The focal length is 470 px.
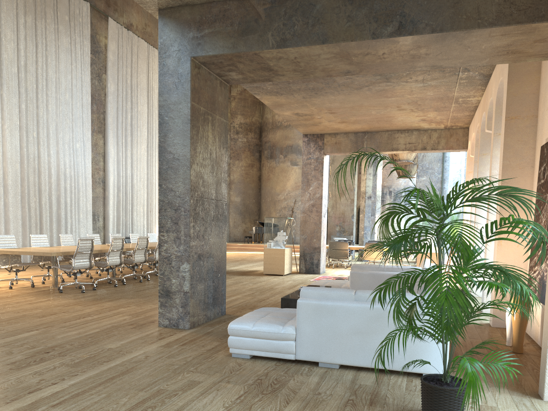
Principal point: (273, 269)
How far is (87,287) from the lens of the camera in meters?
9.44

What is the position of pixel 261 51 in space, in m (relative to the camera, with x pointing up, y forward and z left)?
(2.46, 5.31, 0.14)

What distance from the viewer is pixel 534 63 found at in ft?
19.7

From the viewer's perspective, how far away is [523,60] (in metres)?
5.41

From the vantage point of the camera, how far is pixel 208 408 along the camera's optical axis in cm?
332

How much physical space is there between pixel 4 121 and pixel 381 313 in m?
12.9

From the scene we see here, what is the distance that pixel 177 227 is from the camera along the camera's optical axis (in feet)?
18.9

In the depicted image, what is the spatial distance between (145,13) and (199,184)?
55.5ft

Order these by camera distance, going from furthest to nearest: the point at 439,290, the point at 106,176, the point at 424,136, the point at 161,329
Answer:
the point at 106,176
the point at 424,136
the point at 161,329
the point at 439,290

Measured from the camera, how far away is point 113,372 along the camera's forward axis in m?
4.07

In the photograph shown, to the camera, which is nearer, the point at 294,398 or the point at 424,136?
the point at 294,398

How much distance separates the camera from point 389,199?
25370mm

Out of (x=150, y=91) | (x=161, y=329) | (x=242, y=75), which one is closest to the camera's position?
(x=161, y=329)

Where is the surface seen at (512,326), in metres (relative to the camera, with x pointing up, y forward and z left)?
(-0.62, 5.04, -2.56)

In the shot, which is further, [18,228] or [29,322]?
[18,228]

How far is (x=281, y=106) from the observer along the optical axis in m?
9.99

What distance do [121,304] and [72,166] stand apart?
9792mm

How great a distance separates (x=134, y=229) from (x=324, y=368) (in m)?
15.9

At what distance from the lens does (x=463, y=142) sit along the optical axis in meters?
11.8

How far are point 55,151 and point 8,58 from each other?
2820mm

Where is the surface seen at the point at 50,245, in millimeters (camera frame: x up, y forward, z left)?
(728, 14762, 7013)

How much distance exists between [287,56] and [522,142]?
324 cm

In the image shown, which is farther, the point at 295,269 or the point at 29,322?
the point at 295,269
